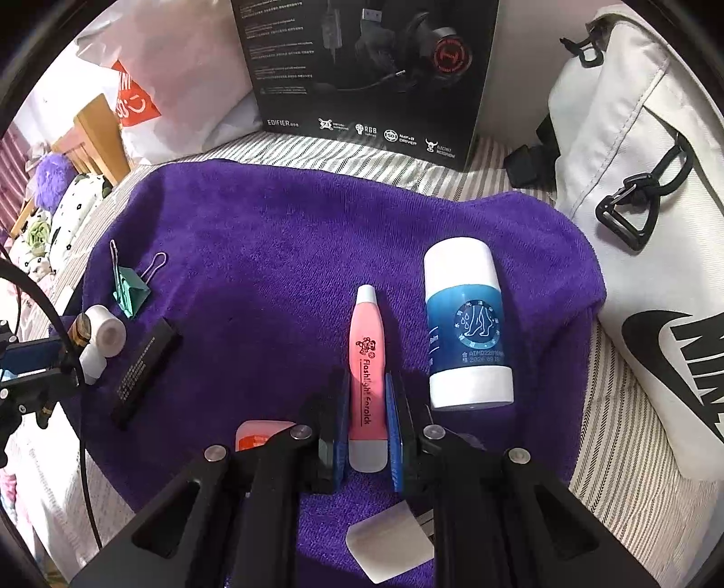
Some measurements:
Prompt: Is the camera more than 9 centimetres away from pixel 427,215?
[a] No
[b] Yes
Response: b

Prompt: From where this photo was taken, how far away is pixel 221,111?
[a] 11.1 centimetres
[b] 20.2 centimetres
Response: b

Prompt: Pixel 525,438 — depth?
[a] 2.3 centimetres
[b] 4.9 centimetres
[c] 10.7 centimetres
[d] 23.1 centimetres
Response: c

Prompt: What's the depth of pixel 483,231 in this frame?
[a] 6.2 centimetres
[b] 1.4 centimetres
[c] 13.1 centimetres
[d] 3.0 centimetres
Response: c

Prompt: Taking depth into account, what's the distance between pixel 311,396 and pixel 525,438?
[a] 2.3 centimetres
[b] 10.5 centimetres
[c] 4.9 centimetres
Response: b

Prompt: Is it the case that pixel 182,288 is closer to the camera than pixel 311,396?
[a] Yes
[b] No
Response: b

